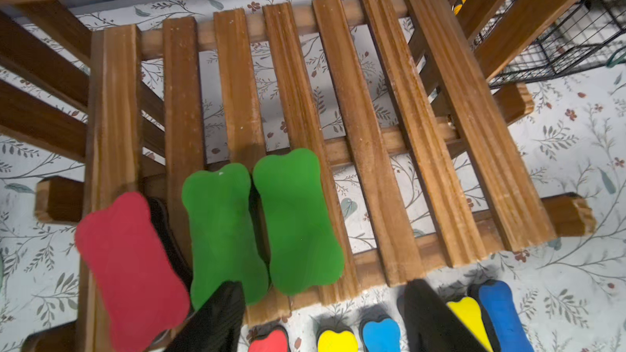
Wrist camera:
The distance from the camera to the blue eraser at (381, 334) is 25.6 centimeters.
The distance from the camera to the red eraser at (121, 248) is 13.4 centimeters.
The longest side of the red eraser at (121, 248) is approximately 6.6 centimeters.
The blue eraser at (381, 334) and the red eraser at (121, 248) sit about 23.7 centimeters from each other.
